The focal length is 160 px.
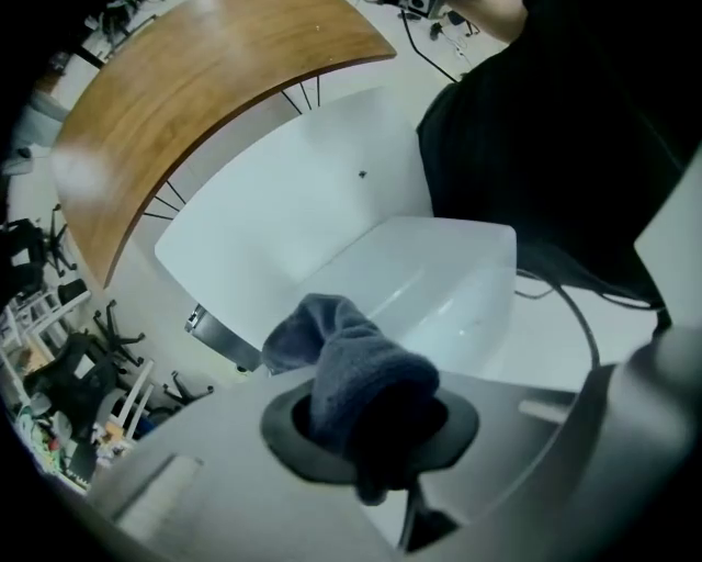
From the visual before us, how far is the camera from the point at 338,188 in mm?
291

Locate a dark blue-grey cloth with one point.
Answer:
(351, 368)

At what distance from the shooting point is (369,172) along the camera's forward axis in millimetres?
301

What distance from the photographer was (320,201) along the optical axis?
0.289m

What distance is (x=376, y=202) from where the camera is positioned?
12.77 inches

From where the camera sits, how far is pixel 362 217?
32.4 centimetres

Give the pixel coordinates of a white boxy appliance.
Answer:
(439, 287)

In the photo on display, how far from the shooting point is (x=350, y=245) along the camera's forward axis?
33.0 cm

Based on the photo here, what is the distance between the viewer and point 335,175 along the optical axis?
28.2 centimetres
